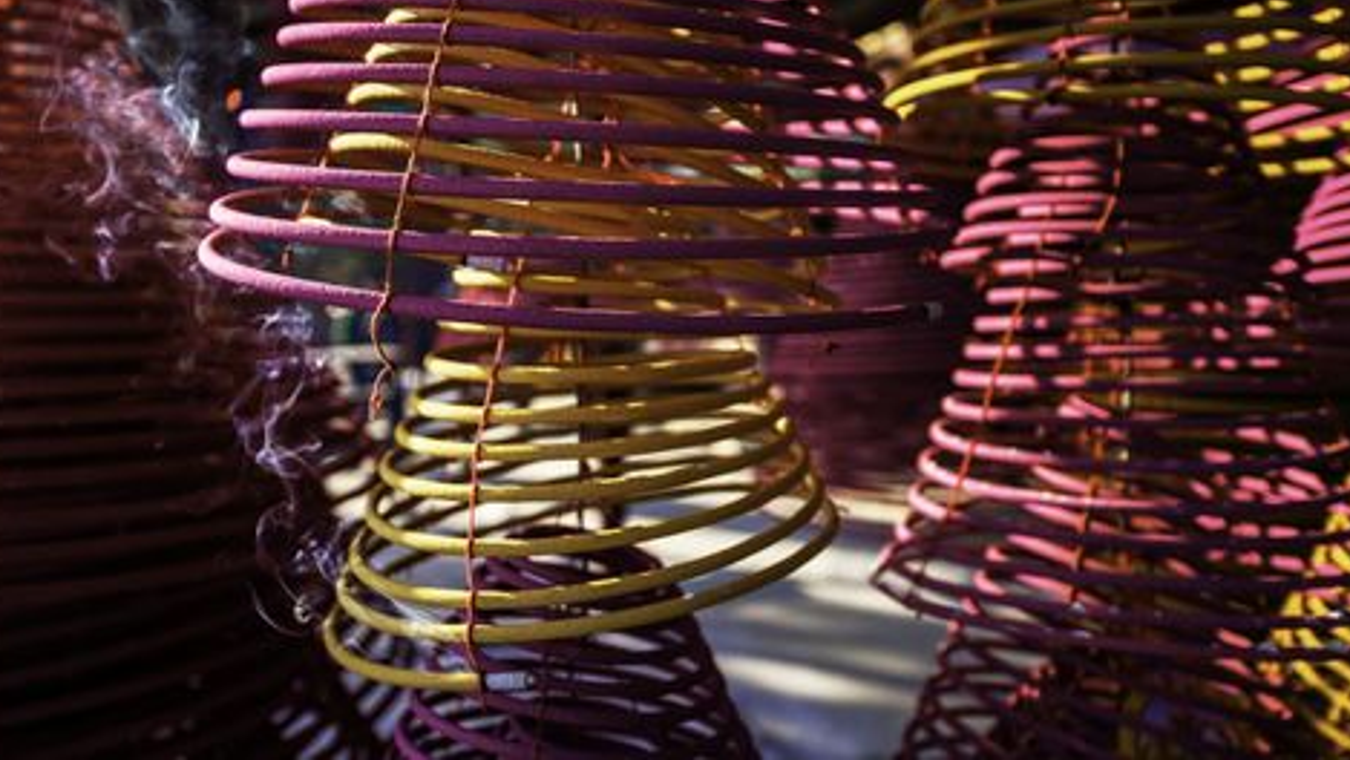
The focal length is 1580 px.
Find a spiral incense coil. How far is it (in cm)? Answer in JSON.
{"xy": [591, 473], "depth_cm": 101.7}
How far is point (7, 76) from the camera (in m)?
1.108
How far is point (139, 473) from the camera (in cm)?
103.7
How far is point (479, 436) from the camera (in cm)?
89.8
